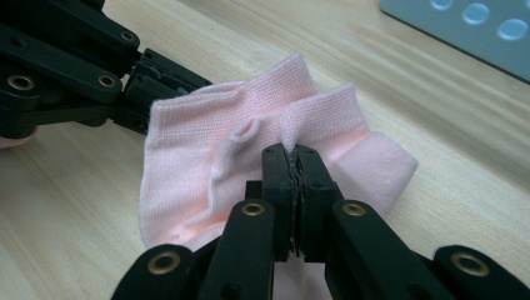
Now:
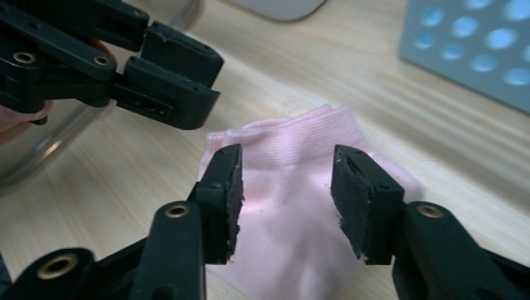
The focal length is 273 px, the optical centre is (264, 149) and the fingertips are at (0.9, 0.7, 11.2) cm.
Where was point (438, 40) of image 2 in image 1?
out of view
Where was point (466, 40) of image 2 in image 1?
out of view
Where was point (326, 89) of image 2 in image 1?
[298, 45]
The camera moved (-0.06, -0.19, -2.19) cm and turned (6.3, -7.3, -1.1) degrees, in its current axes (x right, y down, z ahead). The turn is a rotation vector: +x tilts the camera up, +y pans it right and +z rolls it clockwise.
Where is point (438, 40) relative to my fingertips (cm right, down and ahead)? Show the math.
Match in image 1: out of view, so can't triangulate
Depth by eye ~ 13.8 cm
Right of the camera = (x - centre x) * depth / focal length = (438 - 264) * 13.8 / 273 = 8.8 cm
Down from the camera = (y - centre y) * depth / focal length = (40 - 149) * 13.8 / 273 = -5.5 cm
From the fingertips = (right, down, depth) - fingertips = (8.8, -5.5, 13.8) - (0.9, 0.7, 11.2) = (7.9, -6.2, 2.6) cm
Between the fingers? no
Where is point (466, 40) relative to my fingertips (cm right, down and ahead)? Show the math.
Match in image 1: out of view, so can't triangulate
Depth by eye ~ 12.7 cm
Right of the camera = (x - centre x) * depth / focal length = (466 - 264) * 12.7 / 273 = 9.4 cm
Down from the camera = (y - centre y) * depth / focal length = (40 - 149) * 12.7 / 273 = -5.1 cm
From the fingertips = (right, down, depth) - fingertips = (9.4, -5.1, 12.7) - (0.9, 0.7, 11.2) = (8.5, -5.8, 1.5) cm
Between the fingers? no
